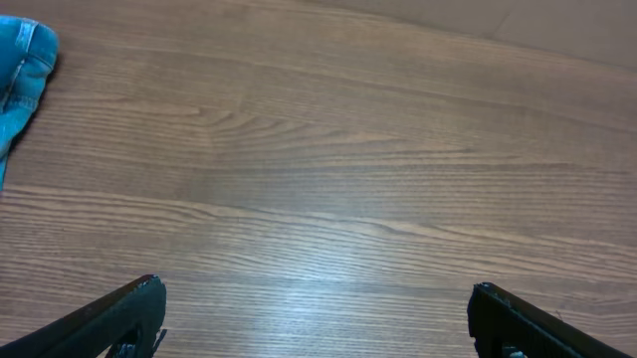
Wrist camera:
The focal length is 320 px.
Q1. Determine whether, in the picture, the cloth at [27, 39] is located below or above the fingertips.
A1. above

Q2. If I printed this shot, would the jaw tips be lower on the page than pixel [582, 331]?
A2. no

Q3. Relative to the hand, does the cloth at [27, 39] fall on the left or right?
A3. left

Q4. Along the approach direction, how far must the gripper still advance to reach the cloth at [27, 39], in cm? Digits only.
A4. 28.6

